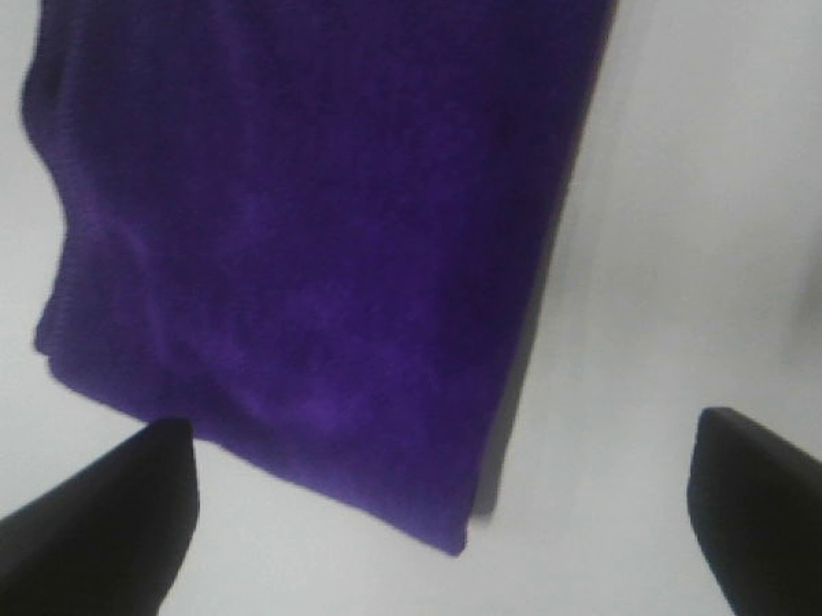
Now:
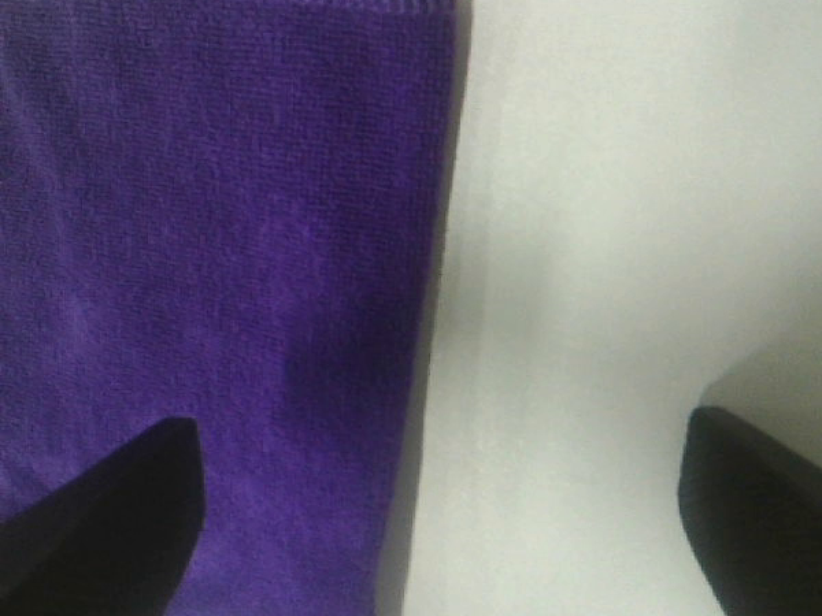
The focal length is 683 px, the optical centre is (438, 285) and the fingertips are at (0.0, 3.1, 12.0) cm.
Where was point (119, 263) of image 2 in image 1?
[298, 164]
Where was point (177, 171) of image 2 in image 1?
[362, 85]
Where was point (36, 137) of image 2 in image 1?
[239, 56]
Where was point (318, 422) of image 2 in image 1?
[458, 298]
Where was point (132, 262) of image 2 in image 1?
[310, 163]
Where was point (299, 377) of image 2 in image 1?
[447, 257]
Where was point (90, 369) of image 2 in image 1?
[258, 255]
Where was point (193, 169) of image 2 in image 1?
[377, 83]
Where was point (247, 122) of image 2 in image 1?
[431, 43]
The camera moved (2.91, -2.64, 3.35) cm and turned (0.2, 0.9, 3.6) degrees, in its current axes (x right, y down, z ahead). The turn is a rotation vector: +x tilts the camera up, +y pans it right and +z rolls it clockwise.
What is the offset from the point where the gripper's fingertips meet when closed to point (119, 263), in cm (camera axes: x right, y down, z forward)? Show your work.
In image 1: (298, 164)
Lens distortion: small
Without the rotation = (298, 164) rotated by (-0.2, -0.9, -3.6) degrees = (280, 175)
Shift in x = 280 - 119 = 161 px
Pixels from centre = 280 - 438 = -158 px
Depth = (focal length * move right - pixels from centre * move ahead) / shift = (683 * 2.91 - (-158) * 3.35) / 161 = (1987.53 - (-529.3)) / 161 = 2516.83 / 161 = 15.6 cm
Right of the camera = (x - centre x) * depth / focal length = (119 - 438) * 15.6 / 683 = -7.3 cm
Down from the camera = (y - centre y) * depth / focal length = (263 - 285) * 15.6 / 683 = -0.5 cm
Offset = (right, down, depth) - fingertips = (-7.3, -0.5, 15.6) - (0.0, 3.1, 12.0) = (-7.3, -3.6, 3.6) cm
Between the fingers? no
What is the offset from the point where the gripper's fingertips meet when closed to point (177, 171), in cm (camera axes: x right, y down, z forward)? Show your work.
In image 1: (362, 85)
Lens distortion: small
Without the rotation = (362, 85) rotated by (-0.2, -0.9, -3.6) degrees = (339, 93)
Shift in x = 339 - 177 = 162 px
Pixels from centre = 339 - 438 = -99 px
Depth = (focal length * move right - pixels from centre * move ahead) / shift = (683 * 2.91 - (-99) * 3.35) / 162 = (1987.53 - (-331.65)) / 162 = 2319.18 / 162 = 14.3 cm
Right of the camera = (x - centre x) * depth / focal length = (177 - 438) * 14.3 / 683 = -5.5 cm
Down from the camera = (y - centre y) * depth / focal length = (171 - 285) * 14.3 / 683 = -2.4 cm
Offset = (right, down, depth) - fingertips = (-5.5, -2.4, 14.3) - (0.0, 3.1, 12.0) = (-5.5, -5.5, 2.3) cm
Between the fingers? no
